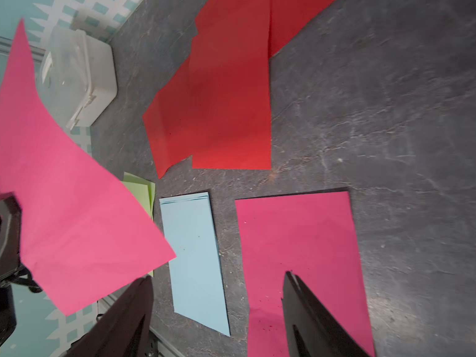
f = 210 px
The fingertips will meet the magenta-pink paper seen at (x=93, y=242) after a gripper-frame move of 9.8 cm to the left, 3.2 cm down and 6.5 cm forward.
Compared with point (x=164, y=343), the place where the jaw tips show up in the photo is higher.
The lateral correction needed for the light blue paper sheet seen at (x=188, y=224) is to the left.
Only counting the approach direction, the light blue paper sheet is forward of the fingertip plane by 24.8 cm.
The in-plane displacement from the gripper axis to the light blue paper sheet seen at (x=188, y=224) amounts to 4.9 cm to the left and 16.0 cm down.
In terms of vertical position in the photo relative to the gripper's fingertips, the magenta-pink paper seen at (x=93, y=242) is further up.
